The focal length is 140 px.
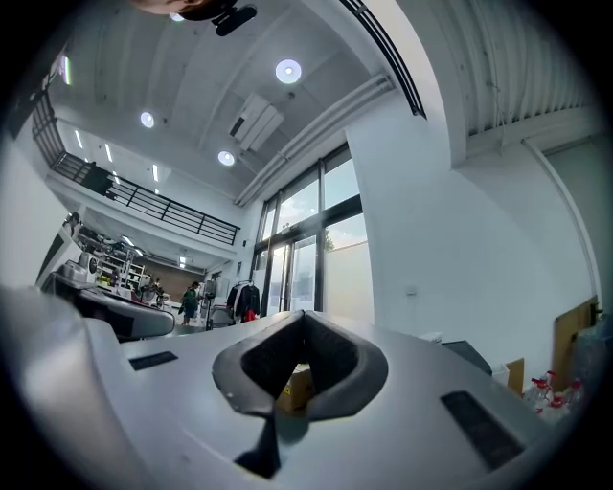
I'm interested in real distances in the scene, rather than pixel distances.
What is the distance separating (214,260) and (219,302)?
2.644 metres

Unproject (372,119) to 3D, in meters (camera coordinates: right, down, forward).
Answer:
(1.310, -2.372, 2.181)

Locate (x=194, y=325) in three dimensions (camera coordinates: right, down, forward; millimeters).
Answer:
(-3471, 2703, 3518)

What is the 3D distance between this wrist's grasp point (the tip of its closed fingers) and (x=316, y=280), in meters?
2.321

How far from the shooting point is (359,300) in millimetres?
1762

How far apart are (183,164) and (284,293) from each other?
19.142 feet

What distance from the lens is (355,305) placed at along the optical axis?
5.819 feet

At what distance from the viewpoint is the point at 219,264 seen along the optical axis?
5801 mm

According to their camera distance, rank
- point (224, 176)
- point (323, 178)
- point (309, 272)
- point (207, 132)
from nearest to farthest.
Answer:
1. point (309, 272)
2. point (323, 178)
3. point (207, 132)
4. point (224, 176)

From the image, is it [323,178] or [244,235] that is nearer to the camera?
[323,178]

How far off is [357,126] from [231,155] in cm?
372.1

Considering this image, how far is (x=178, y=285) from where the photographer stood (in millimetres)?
5713

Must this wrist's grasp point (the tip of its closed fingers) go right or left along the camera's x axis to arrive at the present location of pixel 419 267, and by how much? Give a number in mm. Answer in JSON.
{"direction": "right", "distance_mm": 1076}

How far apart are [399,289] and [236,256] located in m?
4.804

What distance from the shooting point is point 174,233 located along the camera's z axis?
139.84 inches

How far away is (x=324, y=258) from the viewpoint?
2.439 m

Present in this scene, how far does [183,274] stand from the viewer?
6.031 m

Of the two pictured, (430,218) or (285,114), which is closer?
(430,218)

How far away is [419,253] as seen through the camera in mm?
1177

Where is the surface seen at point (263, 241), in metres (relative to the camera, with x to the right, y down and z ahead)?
(-1.186, 0.035, 4.083)

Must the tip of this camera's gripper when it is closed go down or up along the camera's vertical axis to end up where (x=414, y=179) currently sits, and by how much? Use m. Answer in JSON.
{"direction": "up", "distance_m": 0.768}

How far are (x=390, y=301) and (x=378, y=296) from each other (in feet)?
0.417

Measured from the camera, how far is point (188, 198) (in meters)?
4.226

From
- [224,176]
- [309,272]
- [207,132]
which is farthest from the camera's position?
[224,176]

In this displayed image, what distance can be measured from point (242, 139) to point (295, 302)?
471.7 cm

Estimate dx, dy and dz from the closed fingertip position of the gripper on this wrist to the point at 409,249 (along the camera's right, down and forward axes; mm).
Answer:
(1044, 35, 1148)

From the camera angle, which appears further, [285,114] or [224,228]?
[224,228]
